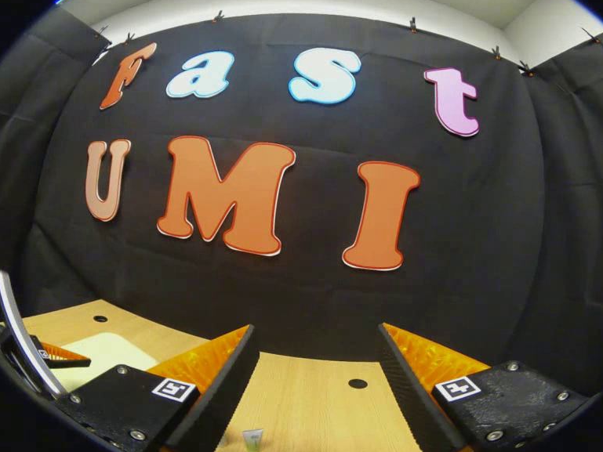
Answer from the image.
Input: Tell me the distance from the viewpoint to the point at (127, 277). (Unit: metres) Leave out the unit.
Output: 0.661
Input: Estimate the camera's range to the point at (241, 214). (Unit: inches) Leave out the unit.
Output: 24.3
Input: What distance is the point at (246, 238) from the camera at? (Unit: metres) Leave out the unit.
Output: 0.622
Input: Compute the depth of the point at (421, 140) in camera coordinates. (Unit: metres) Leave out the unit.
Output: 0.584
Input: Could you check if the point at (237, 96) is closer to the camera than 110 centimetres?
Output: yes
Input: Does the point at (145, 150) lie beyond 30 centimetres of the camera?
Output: yes
